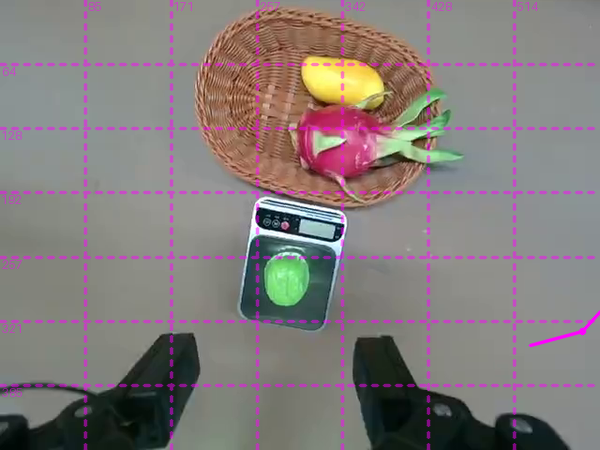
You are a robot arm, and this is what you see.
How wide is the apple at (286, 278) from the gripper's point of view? About 6.4 centimeters.
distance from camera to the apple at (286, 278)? About 50.6 centimeters.
